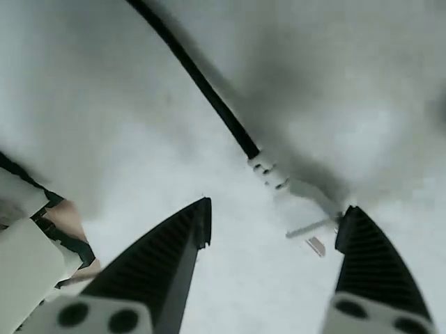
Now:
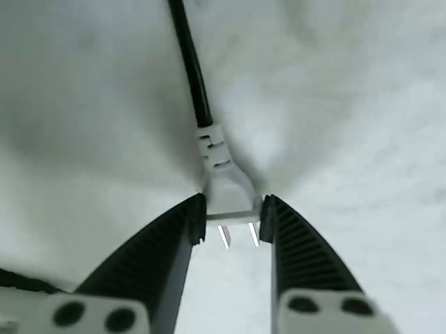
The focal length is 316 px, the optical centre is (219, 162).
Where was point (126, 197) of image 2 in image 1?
[86, 109]
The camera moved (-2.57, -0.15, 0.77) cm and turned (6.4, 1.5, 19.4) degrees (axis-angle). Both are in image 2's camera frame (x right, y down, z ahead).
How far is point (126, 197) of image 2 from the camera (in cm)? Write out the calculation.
Match in image 1: (86, 109)
Lens distortion: small
Without the rotation = (86, 109) rotated by (-6.4, -1.5, -19.4) degrees = (73, 192)
Shift in x = 73 − 126 = -53 px
Pixels from centre = 73 − 219 = -146 px
Depth = (focal length × move right − pixels from centre × move ahead) / shift = (316 × (-2.57) − (-146) × 0.77) / (-53) = (-812.12 − (-112.42)) / (-53) = -699.7 / (-53) = 13.2 cm
